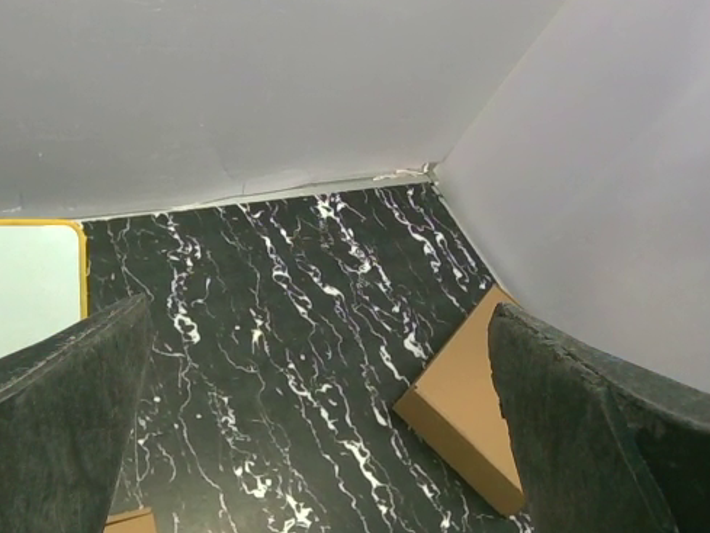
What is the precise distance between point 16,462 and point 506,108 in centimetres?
100.4

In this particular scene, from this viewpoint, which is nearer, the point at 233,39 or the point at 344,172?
the point at 233,39

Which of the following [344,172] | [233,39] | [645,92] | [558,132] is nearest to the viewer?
[233,39]

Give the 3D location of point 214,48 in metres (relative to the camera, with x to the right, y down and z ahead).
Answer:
(-0.163, -0.252, 0.638)

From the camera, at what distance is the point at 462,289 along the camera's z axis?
0.93m

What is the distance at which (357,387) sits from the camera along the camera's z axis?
738mm

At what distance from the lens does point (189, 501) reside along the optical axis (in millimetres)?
571

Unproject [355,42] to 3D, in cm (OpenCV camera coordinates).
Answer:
(0.0, -29.8, 74.5)

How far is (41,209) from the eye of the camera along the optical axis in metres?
0.69

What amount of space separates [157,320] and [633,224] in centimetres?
67.6

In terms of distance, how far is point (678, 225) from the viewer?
797mm

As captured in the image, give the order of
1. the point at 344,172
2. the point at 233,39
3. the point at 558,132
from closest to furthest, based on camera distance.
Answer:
the point at 233,39, the point at 558,132, the point at 344,172

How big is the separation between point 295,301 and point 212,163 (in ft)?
0.75

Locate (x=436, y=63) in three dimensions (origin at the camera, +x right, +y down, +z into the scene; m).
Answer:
(0.124, -0.312, 0.866)

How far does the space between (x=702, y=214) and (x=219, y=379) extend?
25.95 inches

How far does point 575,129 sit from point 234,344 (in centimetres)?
61.2

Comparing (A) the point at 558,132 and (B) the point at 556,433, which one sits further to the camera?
(A) the point at 558,132

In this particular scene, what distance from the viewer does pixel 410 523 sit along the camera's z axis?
66.1 centimetres

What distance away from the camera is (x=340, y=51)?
74.3 cm

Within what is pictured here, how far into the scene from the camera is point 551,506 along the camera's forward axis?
0.11 meters

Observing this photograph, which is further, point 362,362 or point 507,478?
point 362,362

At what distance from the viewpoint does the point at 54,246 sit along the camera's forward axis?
525mm

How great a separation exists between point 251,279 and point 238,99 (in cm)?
23.8
